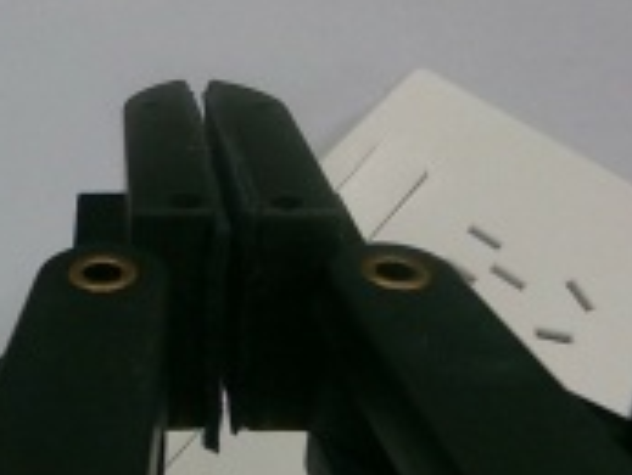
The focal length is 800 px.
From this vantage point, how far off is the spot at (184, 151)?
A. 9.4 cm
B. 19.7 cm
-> A
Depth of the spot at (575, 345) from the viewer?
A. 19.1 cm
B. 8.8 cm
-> A
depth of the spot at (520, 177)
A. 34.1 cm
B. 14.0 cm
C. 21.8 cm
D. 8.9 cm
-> C
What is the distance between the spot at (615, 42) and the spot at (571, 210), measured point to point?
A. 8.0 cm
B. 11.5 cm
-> B
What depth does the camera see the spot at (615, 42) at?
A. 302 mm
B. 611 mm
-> A
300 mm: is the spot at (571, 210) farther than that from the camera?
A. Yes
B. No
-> B
